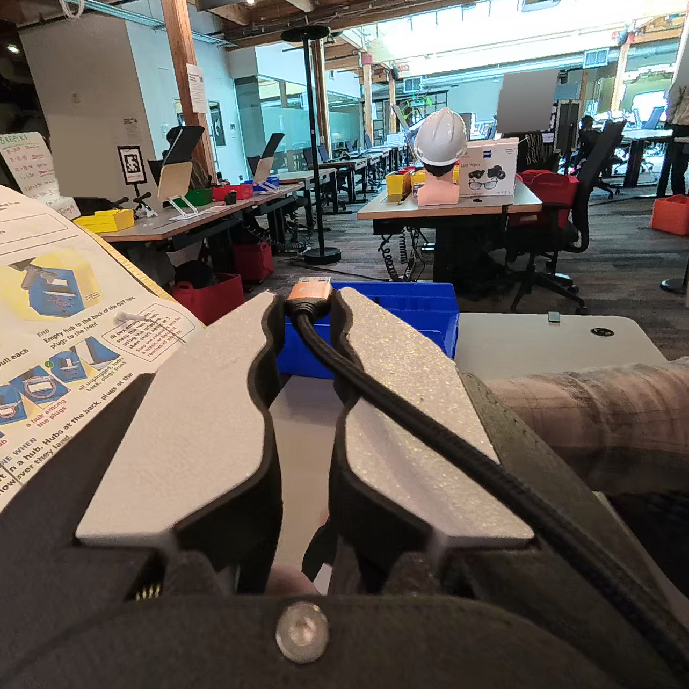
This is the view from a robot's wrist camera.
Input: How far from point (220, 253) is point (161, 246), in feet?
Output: 3.5
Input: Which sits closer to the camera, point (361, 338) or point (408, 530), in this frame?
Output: point (408, 530)
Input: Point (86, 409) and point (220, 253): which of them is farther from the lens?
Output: point (220, 253)
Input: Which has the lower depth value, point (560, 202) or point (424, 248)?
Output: point (560, 202)
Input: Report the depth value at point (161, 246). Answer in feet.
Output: 8.0
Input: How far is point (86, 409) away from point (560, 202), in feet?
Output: 8.4
